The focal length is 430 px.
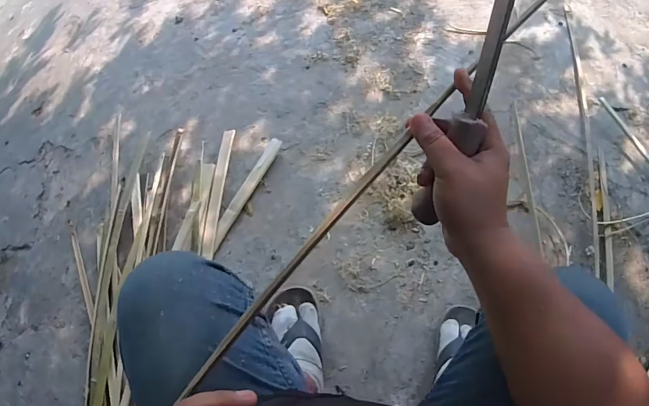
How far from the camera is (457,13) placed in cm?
107.4

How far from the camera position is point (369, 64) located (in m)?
1.019

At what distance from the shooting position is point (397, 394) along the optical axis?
711 millimetres

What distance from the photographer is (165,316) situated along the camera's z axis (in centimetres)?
36.9

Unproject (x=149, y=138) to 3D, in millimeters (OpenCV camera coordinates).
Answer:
(-427, -161, 969)

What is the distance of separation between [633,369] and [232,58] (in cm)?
110.6

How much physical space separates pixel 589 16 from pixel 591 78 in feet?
0.968

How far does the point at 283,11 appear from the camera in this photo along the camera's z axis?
1.167 meters

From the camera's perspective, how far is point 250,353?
0.403 meters

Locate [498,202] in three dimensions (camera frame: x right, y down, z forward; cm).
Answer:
(13.9, -0.2, 32.5)

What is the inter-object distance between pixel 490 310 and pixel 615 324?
5.17 inches

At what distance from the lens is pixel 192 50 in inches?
44.19

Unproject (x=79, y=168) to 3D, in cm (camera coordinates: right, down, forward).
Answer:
(-62.8, -10.3, 95.9)

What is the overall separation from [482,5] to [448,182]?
991 millimetres

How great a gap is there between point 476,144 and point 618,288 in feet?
2.137

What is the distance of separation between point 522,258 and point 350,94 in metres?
0.747

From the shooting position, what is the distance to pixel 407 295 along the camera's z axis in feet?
2.536

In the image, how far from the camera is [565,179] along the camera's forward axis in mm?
840
